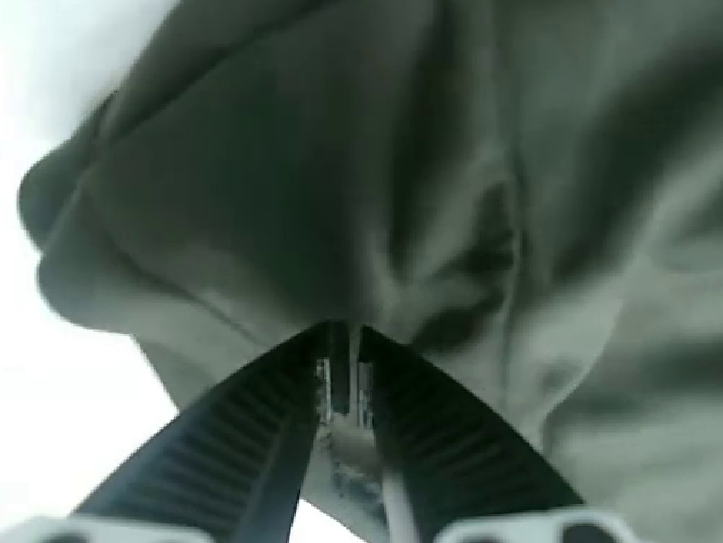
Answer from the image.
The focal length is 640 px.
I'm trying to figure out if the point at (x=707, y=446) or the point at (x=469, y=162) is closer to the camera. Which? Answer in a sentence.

When the point at (x=707, y=446) and the point at (x=469, y=162) are compared by distance to the camera, the closer is the point at (x=469, y=162).

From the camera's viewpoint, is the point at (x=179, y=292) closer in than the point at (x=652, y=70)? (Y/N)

N.

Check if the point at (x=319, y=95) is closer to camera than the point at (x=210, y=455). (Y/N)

N.

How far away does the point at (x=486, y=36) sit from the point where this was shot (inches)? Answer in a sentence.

The distance from the camera to the point at (x=486, y=36) is 4.4 in.

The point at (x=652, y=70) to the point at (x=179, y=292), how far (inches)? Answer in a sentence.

The point at (x=652, y=70) and the point at (x=179, y=292) are 3.9 in apart.

